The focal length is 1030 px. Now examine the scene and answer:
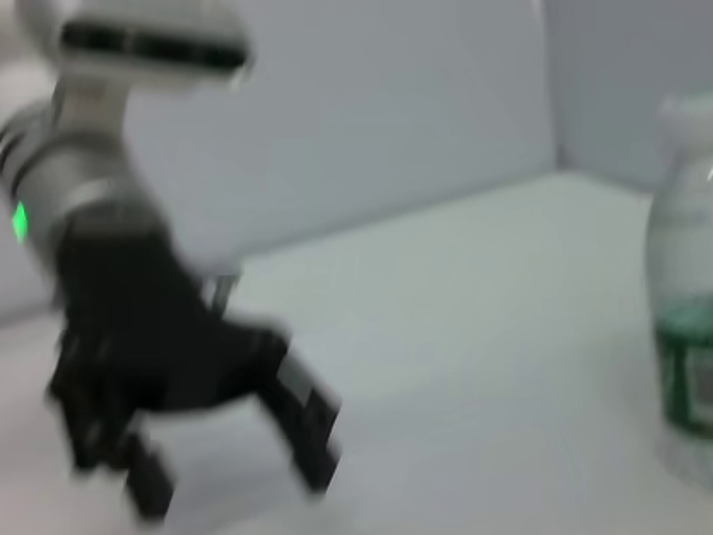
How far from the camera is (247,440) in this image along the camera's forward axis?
0.584 m

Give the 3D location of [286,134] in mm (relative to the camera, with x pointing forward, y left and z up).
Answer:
(895, 60, 115)

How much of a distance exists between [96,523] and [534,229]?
0.436 meters

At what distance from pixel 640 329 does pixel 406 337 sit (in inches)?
5.95

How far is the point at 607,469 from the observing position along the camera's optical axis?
0.485m

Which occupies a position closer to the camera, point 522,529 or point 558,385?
point 522,529

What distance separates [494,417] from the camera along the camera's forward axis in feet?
1.814

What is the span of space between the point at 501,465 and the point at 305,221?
1.490 ft

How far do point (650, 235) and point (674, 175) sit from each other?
30mm

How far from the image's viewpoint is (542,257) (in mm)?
771

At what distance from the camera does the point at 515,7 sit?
3.072 ft

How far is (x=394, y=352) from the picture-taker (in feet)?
2.156

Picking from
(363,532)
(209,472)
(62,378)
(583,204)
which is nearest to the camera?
(62,378)

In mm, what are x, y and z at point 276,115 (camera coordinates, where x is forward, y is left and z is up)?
(887, 68, 130)

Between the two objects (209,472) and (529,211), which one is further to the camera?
(529,211)

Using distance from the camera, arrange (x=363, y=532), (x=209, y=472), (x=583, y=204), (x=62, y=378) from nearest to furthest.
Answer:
(x=62, y=378), (x=363, y=532), (x=209, y=472), (x=583, y=204)

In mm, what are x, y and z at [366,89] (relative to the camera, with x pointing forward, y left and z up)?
(908, -9, 156)

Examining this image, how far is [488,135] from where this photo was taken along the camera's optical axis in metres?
0.959

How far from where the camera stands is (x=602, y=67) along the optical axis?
880 millimetres

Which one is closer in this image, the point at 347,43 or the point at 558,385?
the point at 558,385

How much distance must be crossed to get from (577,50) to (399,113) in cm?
16.8

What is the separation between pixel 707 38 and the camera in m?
0.748

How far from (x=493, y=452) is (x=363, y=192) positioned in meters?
0.448
